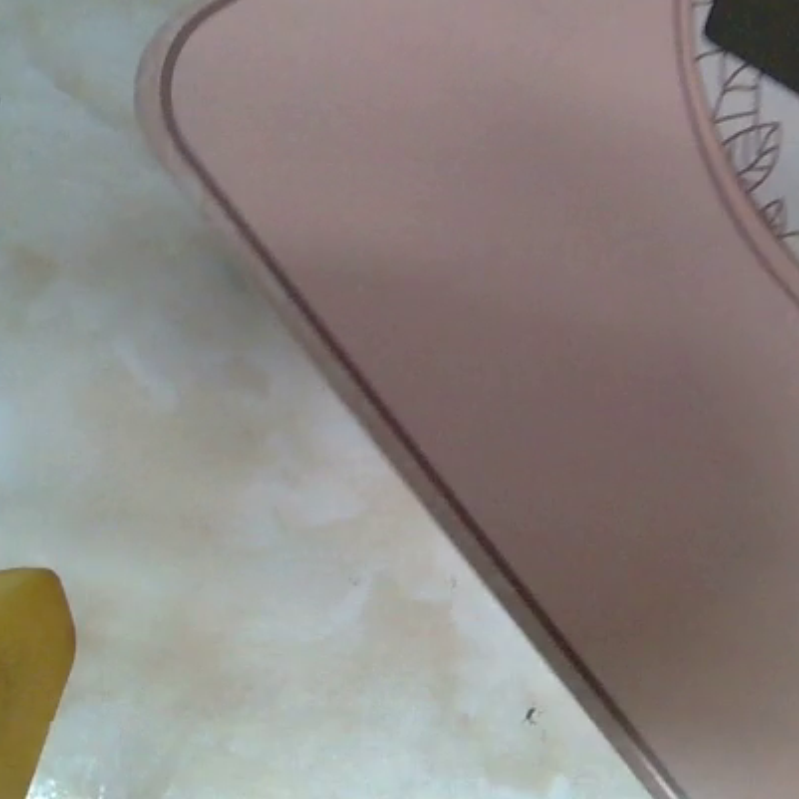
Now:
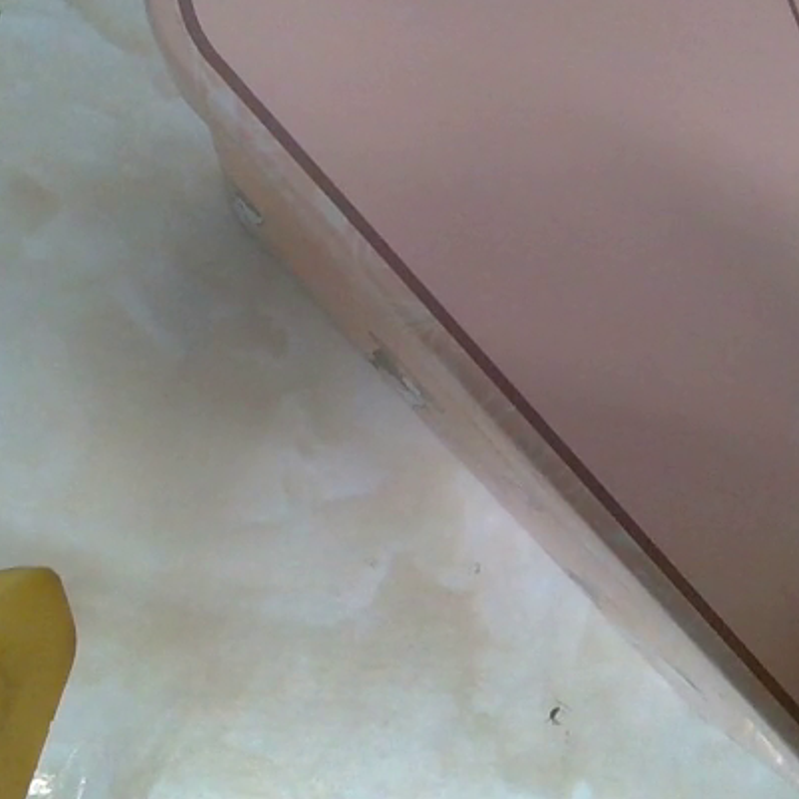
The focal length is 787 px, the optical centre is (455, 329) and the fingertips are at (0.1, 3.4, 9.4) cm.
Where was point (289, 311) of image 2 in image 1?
[272, 356]
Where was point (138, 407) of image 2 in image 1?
[139, 448]
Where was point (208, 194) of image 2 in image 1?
[195, 254]
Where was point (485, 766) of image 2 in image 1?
[468, 764]
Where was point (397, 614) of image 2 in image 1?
[380, 627]
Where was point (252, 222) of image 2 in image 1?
[234, 280]
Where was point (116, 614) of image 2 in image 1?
[126, 637]
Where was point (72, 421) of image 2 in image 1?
[80, 462]
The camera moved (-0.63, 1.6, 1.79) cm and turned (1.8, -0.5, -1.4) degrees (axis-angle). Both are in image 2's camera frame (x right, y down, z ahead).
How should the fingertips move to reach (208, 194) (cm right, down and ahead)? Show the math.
Same point in image 1: (195, 254)
Lens distortion: small
With the camera's turn undone = (195, 254) rotated by (-1.8, 0.5, 1.4) degrees = (205, 273)
Parallax in y = 273 - 194 = 79 px
Pixels from centre = 273 - 329 = -56 px
Depth = (focal length * move down - pixels from centre * move ahead) / parallax = (787 * 1.6 - (-56) * 1.79) / 79 = (1259.2 - (-100.24)) / 79 = 1359.44 / 79 = 17.2 cm
Right of the camera = (x - centre x) * depth / focal length = (208 - 455) * 17.2 / 787 = -5.4 cm
Down from the camera = (y - centre y) * depth / focal length = (194 - 329) * 17.2 / 787 = -3.0 cm
Offset = (right, down, depth) - fingertips = (-5.4, -3.0, 17.2) - (0.1, 3.4, 9.4) = (-5.5, -6.4, 7.8) cm
Would the fingertips close on that exact spot? no
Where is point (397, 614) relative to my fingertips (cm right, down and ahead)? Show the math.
Same point in image 1: (380, 627)
Lens distortion: small
With the camera's turn undone = (380, 627) rotated by (-1.8, 0.5, 1.4) degrees = (378, 653)
Parallax in y = 653 - 614 = 39 px
Pixels from centre = 653 - 329 = 324 px
Depth = (focal length * move down - pixels from centre * move ahead) / parallax = (787 * 1.6 - 324 * 1.79) / 39 = (1259.2 - 579.96) / 39 = 679.24 / 39 = 17.4 cm
Right of the camera = (x - centre x) * depth / focal length = (397 - 455) * 17.4 / 787 = -1.3 cm
Down from the camera = (y - centre y) * depth / focal length = (614 - 329) * 17.4 / 787 = 6.3 cm
Offset = (right, down, depth) - fingertips = (-1.3, 6.3, 17.4) - (0.1, 3.4, 9.4) = (-1.4, 2.9, 8.0) cm
Would the fingertips close on that exact spot? no
